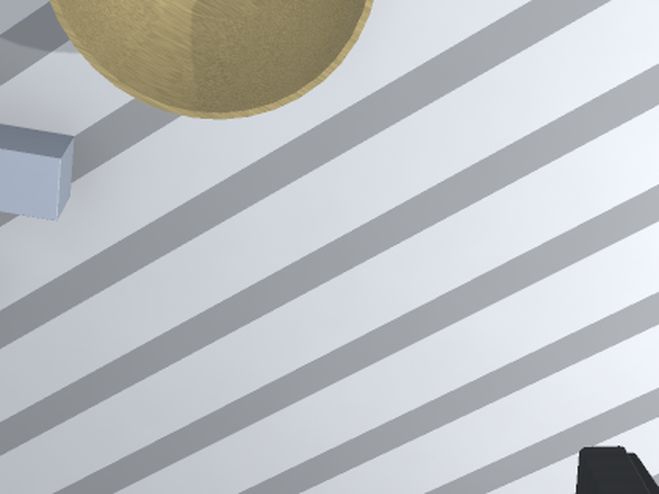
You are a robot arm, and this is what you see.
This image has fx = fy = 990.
The camera is separated from the spot at pixel <3, 93> by forty-seven centimetres.
Relative to the camera, the spot at pixel <169, 224> sits at a depth of fifty centimetres.
Measured from the camera, the spot at pixel <224, 194> is fifty centimetres away.
The spot at pixel <183, 152> has a depth from the camera of forty-eight centimetres.
